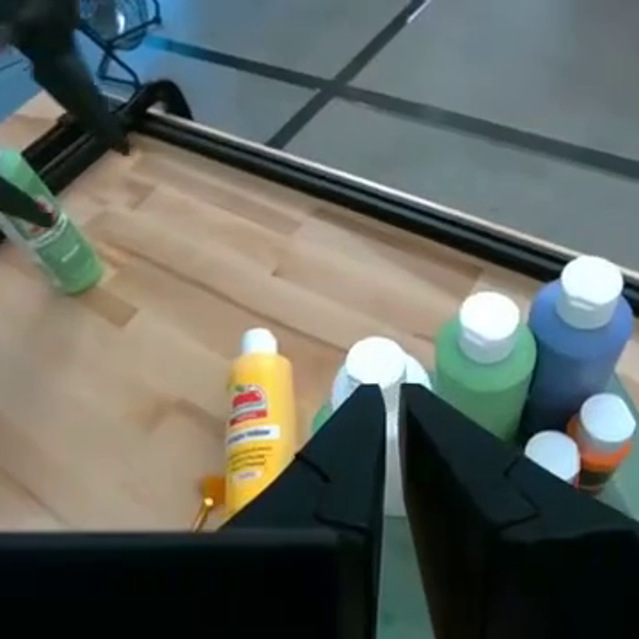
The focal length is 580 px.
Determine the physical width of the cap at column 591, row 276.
25 mm.
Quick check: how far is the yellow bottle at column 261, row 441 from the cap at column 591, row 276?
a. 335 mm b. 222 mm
b
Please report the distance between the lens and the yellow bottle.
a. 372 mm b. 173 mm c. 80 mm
a
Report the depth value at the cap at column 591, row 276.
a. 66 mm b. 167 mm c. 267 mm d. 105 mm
c
